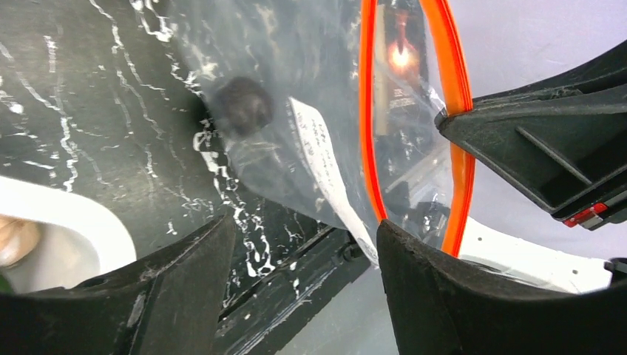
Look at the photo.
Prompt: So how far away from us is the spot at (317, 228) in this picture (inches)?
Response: About 19.7 in.

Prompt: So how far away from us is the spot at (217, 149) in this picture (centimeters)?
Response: The depth is 35.9 cm.

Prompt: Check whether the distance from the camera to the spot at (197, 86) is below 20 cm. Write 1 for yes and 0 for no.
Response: 0

